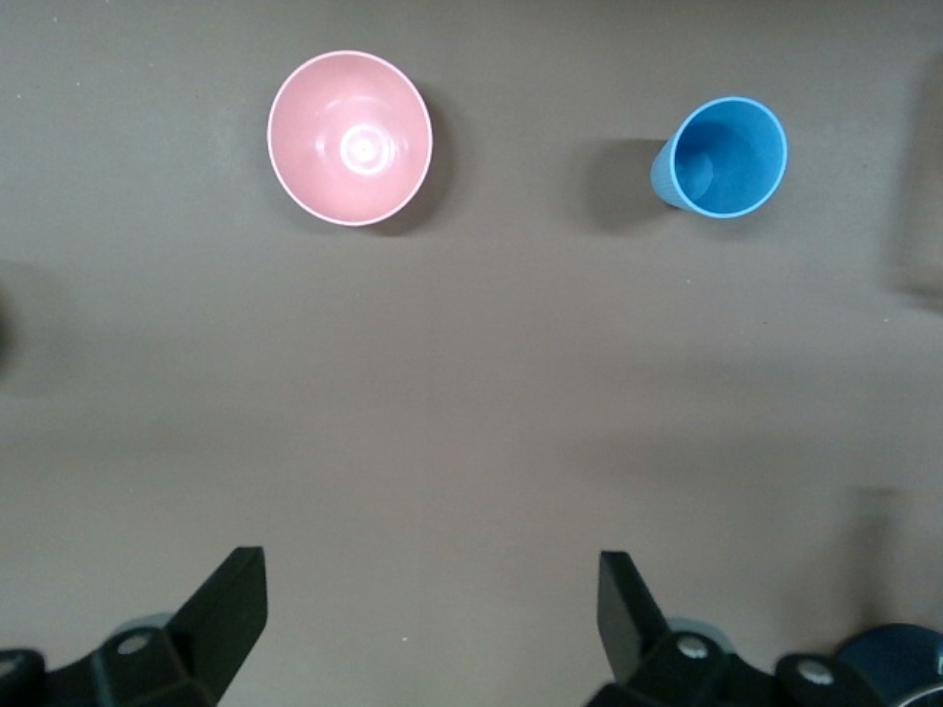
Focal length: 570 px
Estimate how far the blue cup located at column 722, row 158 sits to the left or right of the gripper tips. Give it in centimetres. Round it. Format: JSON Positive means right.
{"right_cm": 22}
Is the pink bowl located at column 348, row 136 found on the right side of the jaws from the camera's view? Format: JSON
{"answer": false}
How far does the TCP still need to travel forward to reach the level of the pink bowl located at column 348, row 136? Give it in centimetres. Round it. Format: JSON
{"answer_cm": 36}
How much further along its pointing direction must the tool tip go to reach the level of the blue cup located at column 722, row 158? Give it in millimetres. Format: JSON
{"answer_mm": 336}
